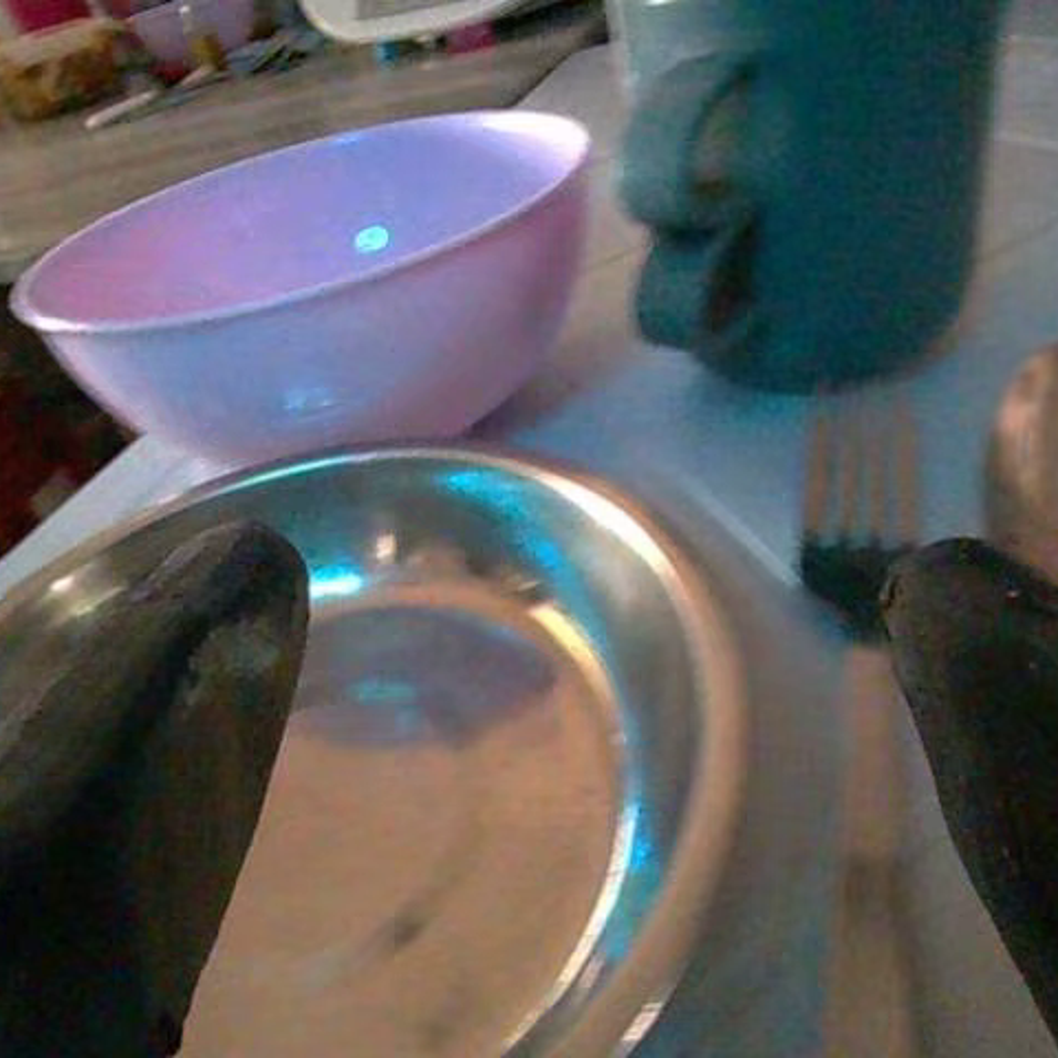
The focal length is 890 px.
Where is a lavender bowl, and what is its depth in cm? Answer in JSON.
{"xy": [362, 285], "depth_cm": 17.0}
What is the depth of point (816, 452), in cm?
19.2
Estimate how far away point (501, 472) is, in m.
0.171
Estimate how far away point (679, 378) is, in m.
0.235
